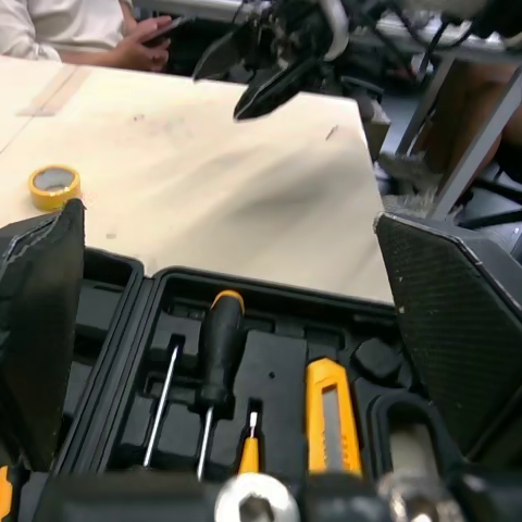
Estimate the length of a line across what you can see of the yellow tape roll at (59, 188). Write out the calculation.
True size: about 4.4 cm
Edge pixels: (29, 188), (79, 188)
Size in the image = 79 - 29 = 50 px
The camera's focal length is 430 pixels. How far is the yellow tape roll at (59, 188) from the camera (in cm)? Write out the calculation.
Distance = focal length * true size / size in the image = 430 * 4.4 / 50 = 37.8 cm
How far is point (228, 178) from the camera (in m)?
0.456
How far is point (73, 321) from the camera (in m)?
0.088
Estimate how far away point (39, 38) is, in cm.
80.8
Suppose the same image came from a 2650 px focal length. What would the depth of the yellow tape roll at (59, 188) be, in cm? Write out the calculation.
Distance = focal length * true size / size in the image = 2650 * 4.4 / 50 = 233.2 cm
